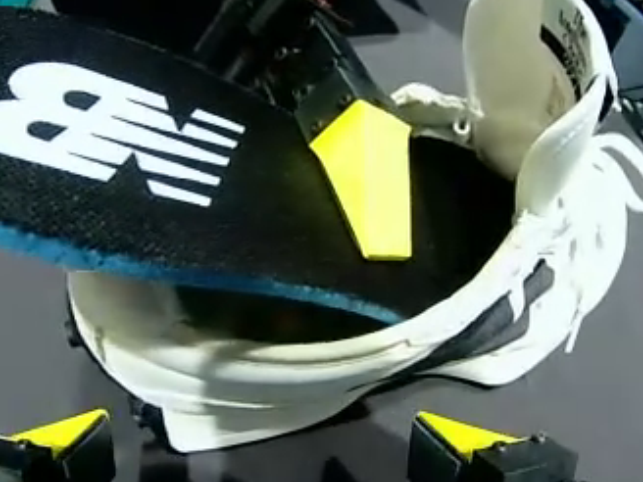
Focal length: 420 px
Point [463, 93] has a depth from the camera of 31 cm.
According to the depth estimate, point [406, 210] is 11 cm from the camera.
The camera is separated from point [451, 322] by 10 cm.
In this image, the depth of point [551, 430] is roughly 18 cm.
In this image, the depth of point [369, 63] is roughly 31 cm.
